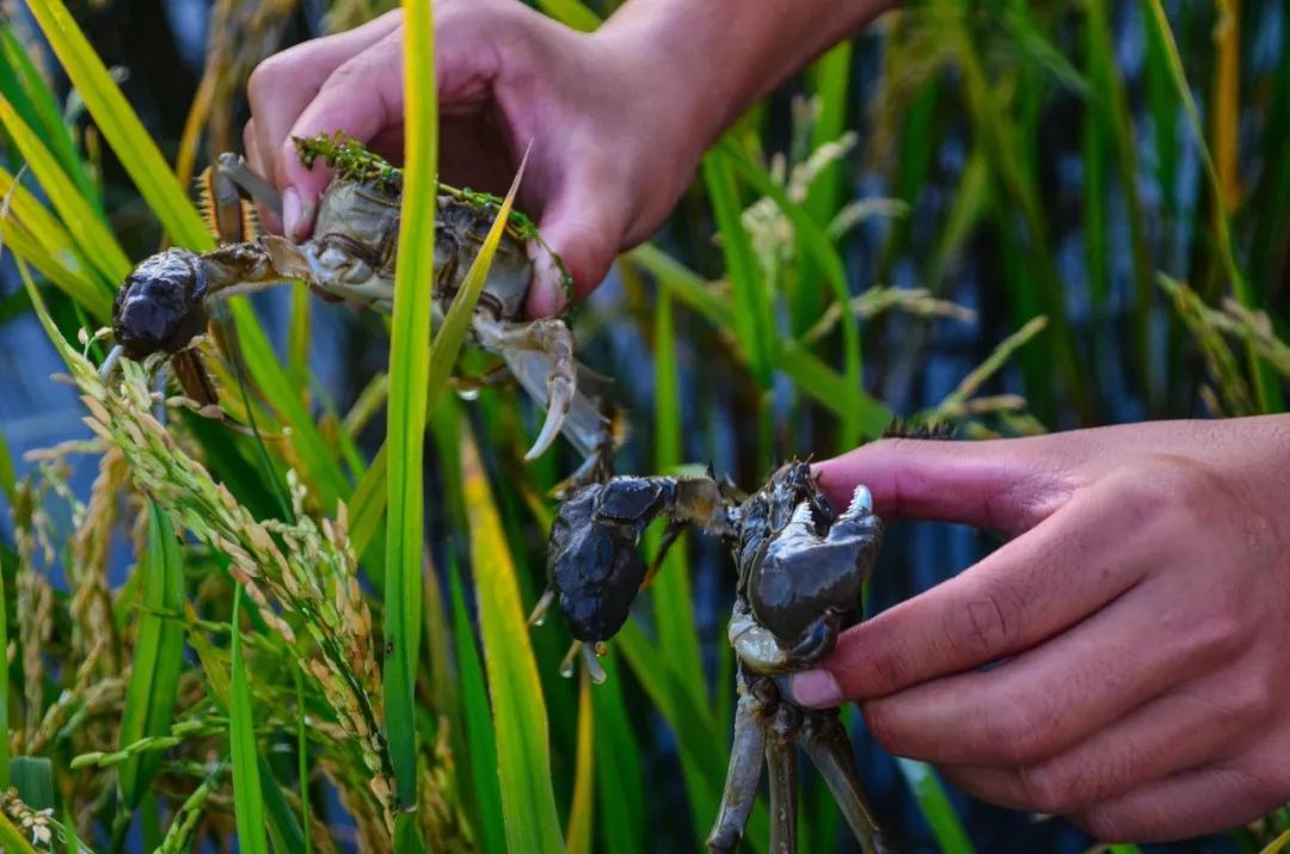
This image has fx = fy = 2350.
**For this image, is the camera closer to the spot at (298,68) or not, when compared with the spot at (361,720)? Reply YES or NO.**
NO

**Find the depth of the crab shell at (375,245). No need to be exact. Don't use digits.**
five hundred thirty-four millimetres

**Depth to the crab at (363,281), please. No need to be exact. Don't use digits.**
five hundred thirty-seven millimetres

